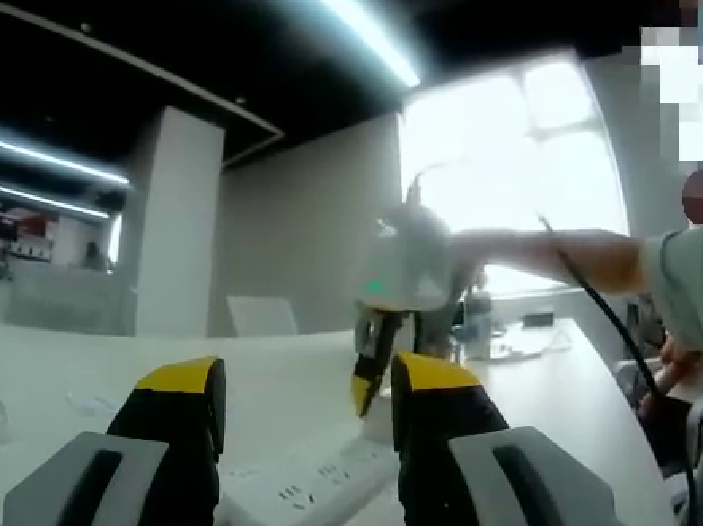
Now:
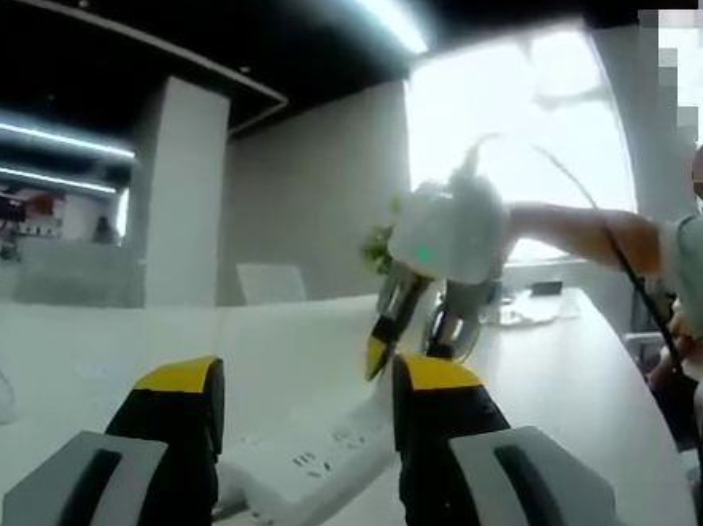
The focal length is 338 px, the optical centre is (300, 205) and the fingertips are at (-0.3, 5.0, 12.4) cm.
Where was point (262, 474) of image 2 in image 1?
[249, 505]
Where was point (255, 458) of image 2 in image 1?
[242, 490]
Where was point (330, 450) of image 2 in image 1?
[314, 484]
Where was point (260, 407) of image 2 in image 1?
[249, 441]
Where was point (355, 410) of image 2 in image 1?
[344, 447]
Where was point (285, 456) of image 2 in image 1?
[272, 490]
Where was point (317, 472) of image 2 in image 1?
[301, 504]
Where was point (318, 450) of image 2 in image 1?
[304, 484]
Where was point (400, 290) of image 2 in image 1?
[374, 326]
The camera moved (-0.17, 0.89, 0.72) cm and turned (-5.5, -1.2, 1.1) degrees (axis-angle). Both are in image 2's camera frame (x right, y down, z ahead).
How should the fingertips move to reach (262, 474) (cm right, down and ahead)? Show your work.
Match in image 1: (249, 505)
Lens distortion: too large to triangulate
Depth ≈ 15.6 cm
Right of the camera ≈ -2.3 cm
Down from the camera ≈ 16.4 cm
Offset = (right, down, depth) - fingertips = (-2.3, 16.4, 15.6) - (-0.3, 5.0, 12.4) = (-2.0, 11.4, 3.2) cm
Would the fingertips close on that exact spot? no
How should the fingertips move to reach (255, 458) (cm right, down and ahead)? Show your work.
Match in image 1: (242, 490)
Lens distortion: too large to triangulate
Depth ≈ 17.5 cm
Right of the camera ≈ -3.0 cm
Down from the camera ≈ 16.7 cm
Offset = (right, down, depth) - fingertips = (-3.0, 16.7, 17.5) - (-0.3, 5.0, 12.4) = (-2.7, 11.7, 5.1) cm
Would the fingertips close on that exact spot? no
